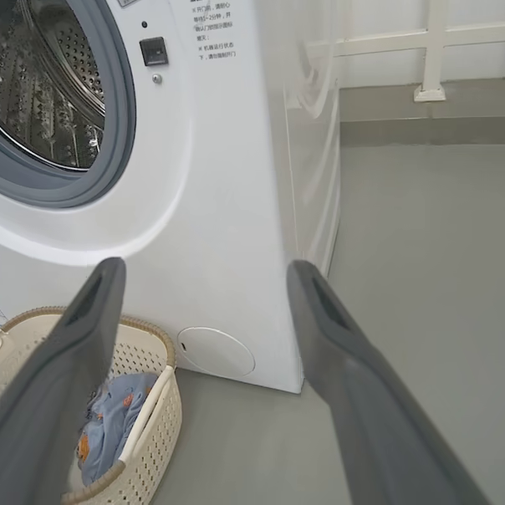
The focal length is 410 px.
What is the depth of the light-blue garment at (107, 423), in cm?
45.3
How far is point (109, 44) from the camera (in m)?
0.342
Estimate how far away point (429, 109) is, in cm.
94.8
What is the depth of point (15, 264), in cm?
57.9
